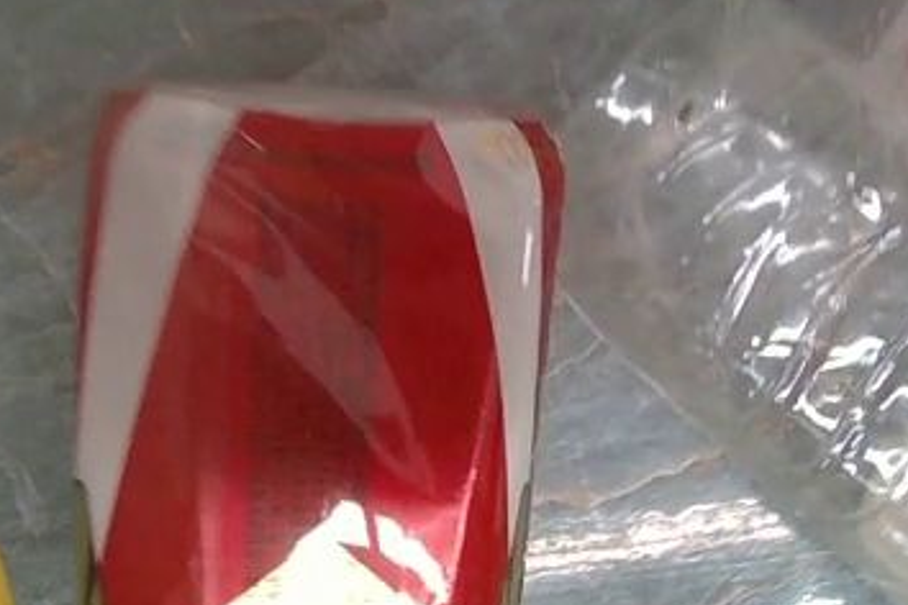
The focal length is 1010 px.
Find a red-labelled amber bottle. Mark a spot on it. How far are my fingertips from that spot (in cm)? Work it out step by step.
Where the fingertips would meet: at (508, 588), depth ≈ 9.4 cm
Red-labelled amber bottle: at (316, 444), depth ≈ 12.8 cm
Ahead = object depth - fingertip depth = 12.8 - 9.4 = 3.4 cm
Right of the fingertips ≈ -2.4 cm
Down from the fingertips ≈ -0.6 cm
Distance = √(ahead² + right² + down²) = √(3.4² + (-2.4)² + (-0.6)²) = 4.2 cm
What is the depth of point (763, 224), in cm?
17.8
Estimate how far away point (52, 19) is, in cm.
17.9
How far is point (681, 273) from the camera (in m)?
0.19
